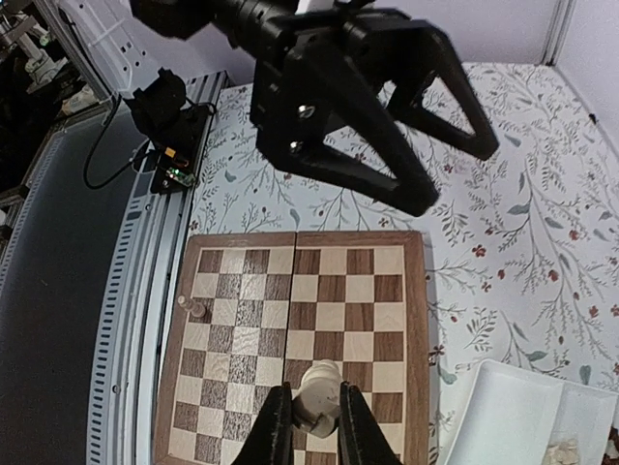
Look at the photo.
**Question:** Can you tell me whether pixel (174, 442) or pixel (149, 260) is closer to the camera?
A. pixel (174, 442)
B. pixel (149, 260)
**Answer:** A.

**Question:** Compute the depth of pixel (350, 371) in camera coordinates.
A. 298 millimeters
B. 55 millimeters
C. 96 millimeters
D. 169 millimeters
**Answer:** A.

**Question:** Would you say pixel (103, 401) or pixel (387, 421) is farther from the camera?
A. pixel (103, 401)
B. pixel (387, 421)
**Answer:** A.

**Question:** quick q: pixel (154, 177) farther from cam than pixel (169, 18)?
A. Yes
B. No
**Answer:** A.

